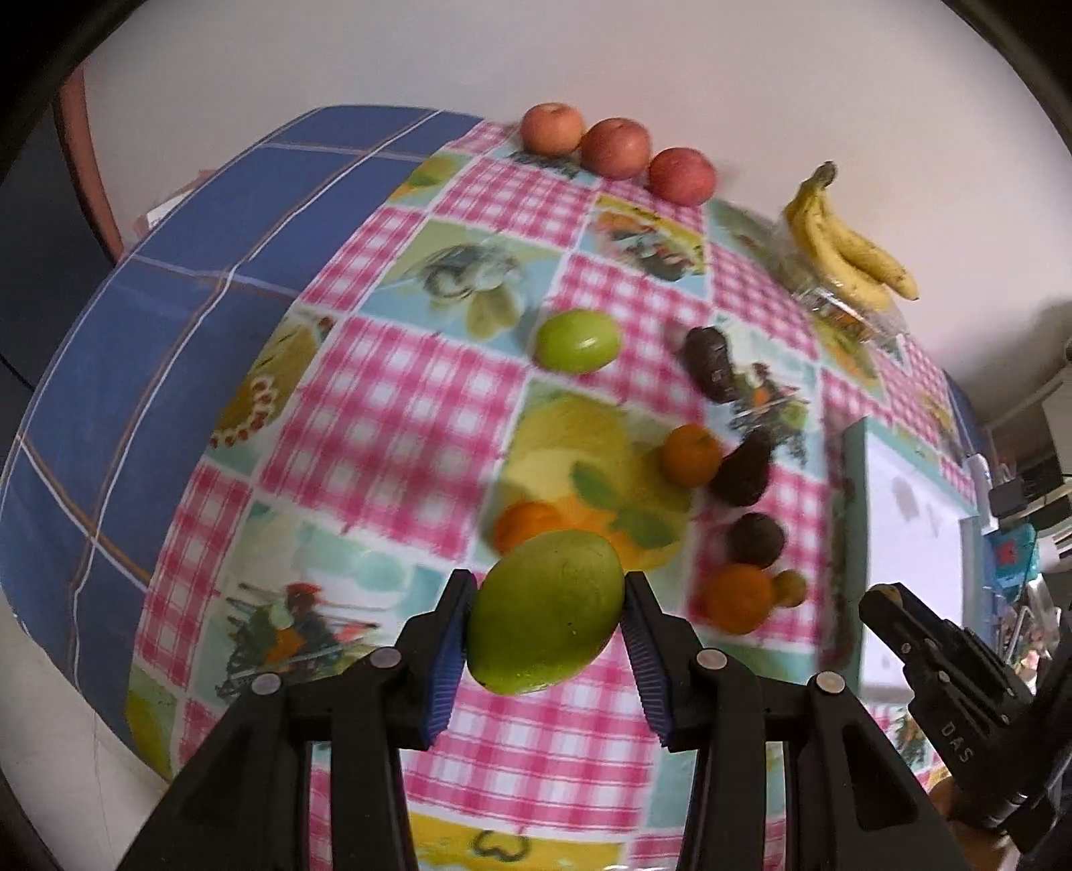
Output the position of the large green mango relative to the camera: x, y, z in millimetres, axes x right, y down, z forward. (1, 32, 89)
